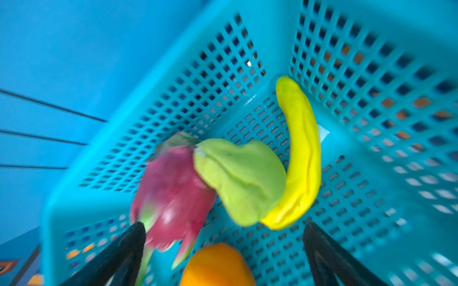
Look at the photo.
[request] Where does the teal basket at (369, 56) sit laterally compared with the fingertips? Answer in a sentence.
[reply] The lateral move that lines the hand up with the teal basket at (369, 56) is 3.7 in to the right.
[request] is the pink dragon fruit at (174, 201) more right than the gripper fingers
[reply] no
[request] fingertips to the pink dragon fruit at (174, 201), forward component along the approach axis only? Answer in a sentence.
[reply] For the fingertips to be even with the pink dragon fruit at (174, 201), the arm must advance 1.7 in.
